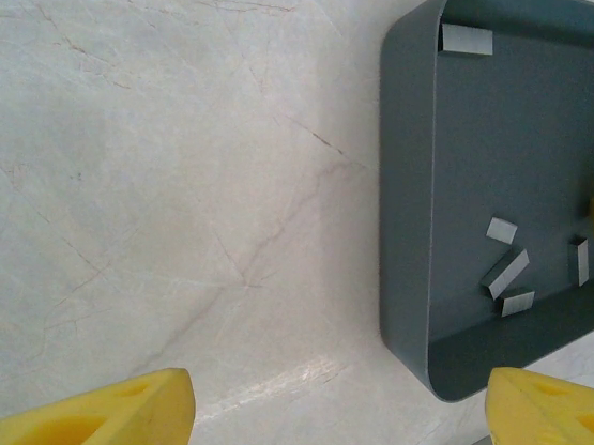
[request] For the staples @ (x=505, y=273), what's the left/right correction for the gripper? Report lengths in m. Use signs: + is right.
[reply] 0.102
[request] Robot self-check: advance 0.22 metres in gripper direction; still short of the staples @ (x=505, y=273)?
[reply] Nope
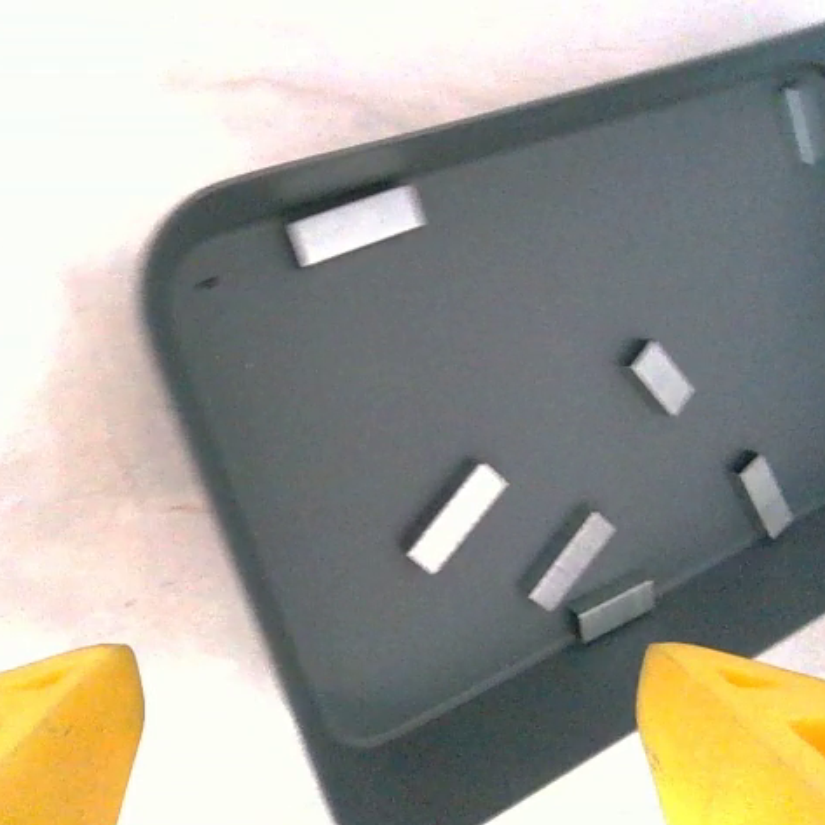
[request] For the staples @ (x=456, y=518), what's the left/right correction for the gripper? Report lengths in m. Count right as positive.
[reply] 0.022
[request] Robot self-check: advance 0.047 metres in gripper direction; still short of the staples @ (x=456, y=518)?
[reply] Yep
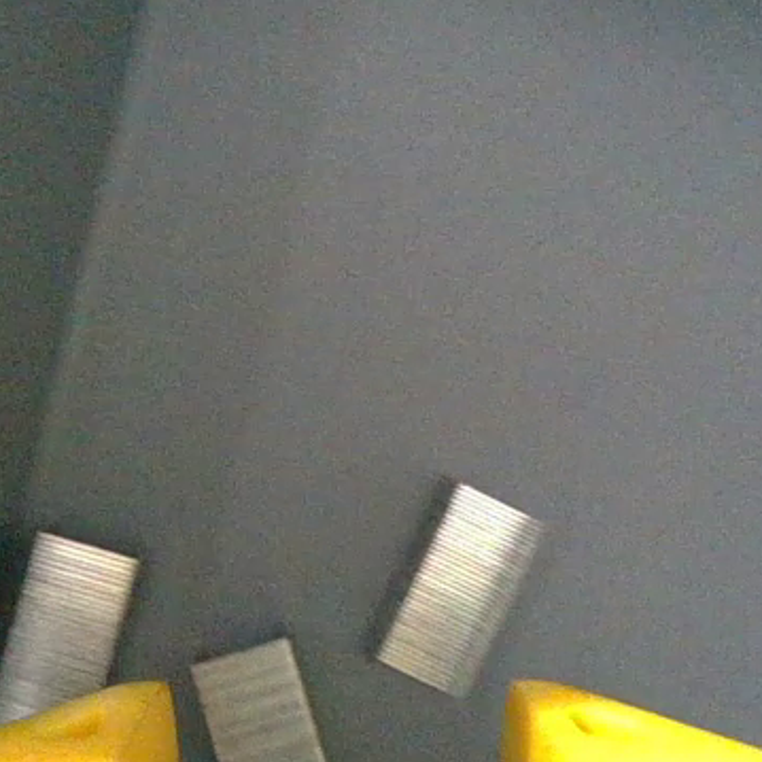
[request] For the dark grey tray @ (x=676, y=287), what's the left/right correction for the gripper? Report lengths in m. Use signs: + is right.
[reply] 0.046
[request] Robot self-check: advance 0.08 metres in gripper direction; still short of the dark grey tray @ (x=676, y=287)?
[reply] Nope
